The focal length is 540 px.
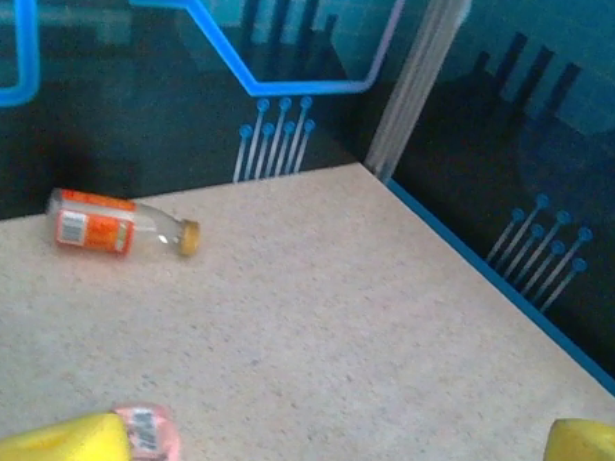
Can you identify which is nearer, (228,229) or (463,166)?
(228,229)

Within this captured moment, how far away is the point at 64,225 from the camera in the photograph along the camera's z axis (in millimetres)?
566

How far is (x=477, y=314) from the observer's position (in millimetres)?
712

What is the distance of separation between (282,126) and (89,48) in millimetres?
292

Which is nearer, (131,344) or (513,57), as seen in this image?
(131,344)

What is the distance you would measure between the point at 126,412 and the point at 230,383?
0.434 ft

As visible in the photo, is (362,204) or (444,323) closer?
(444,323)

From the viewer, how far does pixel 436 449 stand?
1.731 ft

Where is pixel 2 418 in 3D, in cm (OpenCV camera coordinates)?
(-25.0, 15.4, 44.0)

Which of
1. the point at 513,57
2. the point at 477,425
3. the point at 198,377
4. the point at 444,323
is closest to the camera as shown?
the point at 198,377

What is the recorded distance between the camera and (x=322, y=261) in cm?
70.9

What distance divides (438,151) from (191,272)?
17.79 inches

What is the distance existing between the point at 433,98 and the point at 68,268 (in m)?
0.581

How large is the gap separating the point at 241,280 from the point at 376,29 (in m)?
0.401

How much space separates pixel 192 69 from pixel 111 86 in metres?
0.096

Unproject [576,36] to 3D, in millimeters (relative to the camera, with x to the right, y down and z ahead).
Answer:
(335, -241, 659)

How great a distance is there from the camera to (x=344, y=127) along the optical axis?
854 millimetres

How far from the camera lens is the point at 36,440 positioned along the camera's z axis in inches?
3.16

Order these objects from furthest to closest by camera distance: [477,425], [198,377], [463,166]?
[463,166]
[477,425]
[198,377]

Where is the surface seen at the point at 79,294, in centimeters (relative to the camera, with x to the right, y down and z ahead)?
(-23.5, 6.6, 55.9)

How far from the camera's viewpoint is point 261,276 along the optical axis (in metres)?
0.654

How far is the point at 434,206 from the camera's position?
88.8cm

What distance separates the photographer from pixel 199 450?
46.4 centimetres
